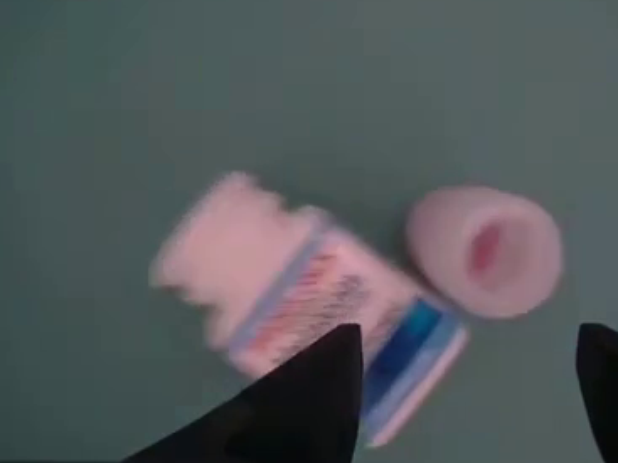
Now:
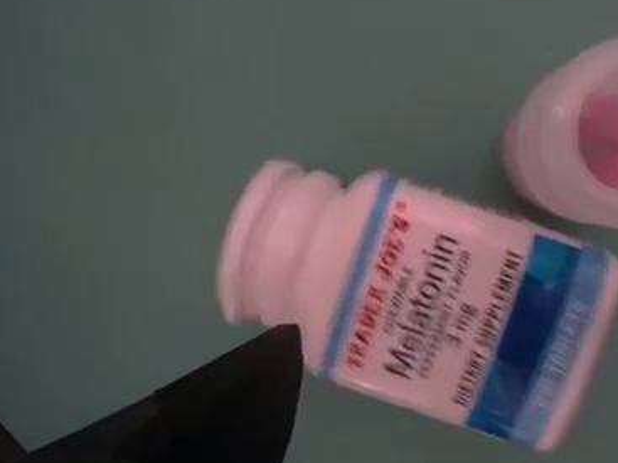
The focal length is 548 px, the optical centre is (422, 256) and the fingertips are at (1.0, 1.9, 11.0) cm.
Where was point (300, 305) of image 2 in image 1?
[228, 292]
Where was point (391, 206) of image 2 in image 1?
[323, 242]
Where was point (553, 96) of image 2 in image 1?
[460, 218]
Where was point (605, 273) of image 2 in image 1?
[453, 335]
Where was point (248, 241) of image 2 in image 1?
[202, 230]
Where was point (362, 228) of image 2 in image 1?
[296, 249]
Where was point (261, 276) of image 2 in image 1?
[206, 261]
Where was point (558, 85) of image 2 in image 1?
[465, 211]
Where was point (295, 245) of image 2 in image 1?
[240, 244]
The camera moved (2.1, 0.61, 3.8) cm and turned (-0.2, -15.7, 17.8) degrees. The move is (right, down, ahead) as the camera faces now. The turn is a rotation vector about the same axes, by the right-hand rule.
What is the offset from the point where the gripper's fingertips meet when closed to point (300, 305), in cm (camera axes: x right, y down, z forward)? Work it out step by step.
Same point in image 1: (228, 292)
Lens distortion: small
Without the rotation = (228, 292) rotated by (0.2, 15.7, -17.8) degrees = (402, 320)
Disparity in x = 402 - 300 = 102 px
Pixels from centre = 402 - 422 = -20 px
Depth = (focal length * move right - pixels from centre * move ahead) / disparity = (548 * 2.1 - (-20) * 3.8) / 102 = (1150.8 - (-76)) / 102 = 1226.8 / 102 = 12.0 cm
Right of the camera = (x - centre x) * depth / focal length = (300 - 422) * 12.0 / 548 = -2.7 cm
Down from the camera = (y - centre y) * depth / focal length = (305 - 256) * 12.0 / 548 = 1.1 cm
From the fingertips = (right, down, depth) - fingertips = (-2.7, 1.1, 12.0) - (1.0, 1.9, 11.0) = (-3.7, -0.8, 1.0) cm
Would closing now pinch that exact spot? maybe
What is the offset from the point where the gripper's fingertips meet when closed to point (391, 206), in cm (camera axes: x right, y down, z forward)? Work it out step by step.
Same point in image 1: (323, 242)
Lens distortion: small
Without the rotation = (323, 242) rotated by (0.2, 15.7, -17.8) degrees = (472, 248)
Disparity in x = 472 - 391 = 81 px
Pixels from centre = 472 - 422 = 50 px
Depth = (focal length * move right - pixels from centre * move ahead) / disparity = (548 * 2.1 - 50 * 3.8) / 81 = (1150.8 - 190) / 81 = 960.8 / 81 = 11.9 cm
Right of the camera = (x - centre x) * depth / focal length = (391 - 422) * 11.9 / 548 = -0.7 cm
Down from the camera = (y - centre y) * depth / focal length = (206 - 256) * 11.9 / 548 = -1.1 cm
From the fingertips = (right, down, depth) - fingertips = (-0.7, -1.1, 11.9) - (1.0, 1.9, 11.0) = (-1.7, -3.0, 0.9) cm
Would closing now pinch that exact spot? no
